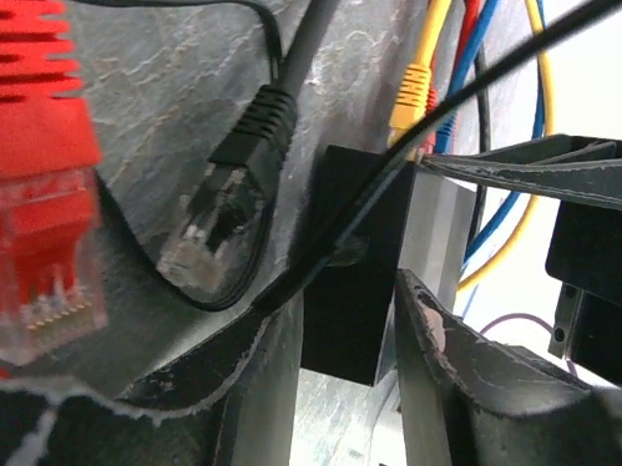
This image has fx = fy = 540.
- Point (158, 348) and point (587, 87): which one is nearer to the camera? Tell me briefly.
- The nearer one is point (158, 348).
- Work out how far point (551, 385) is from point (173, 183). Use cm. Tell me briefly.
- About 7.7 centimetres apart.
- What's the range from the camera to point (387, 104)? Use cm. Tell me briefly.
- Somewhere near 20.0 centimetres.
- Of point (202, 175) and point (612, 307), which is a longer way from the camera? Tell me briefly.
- That would be point (612, 307).
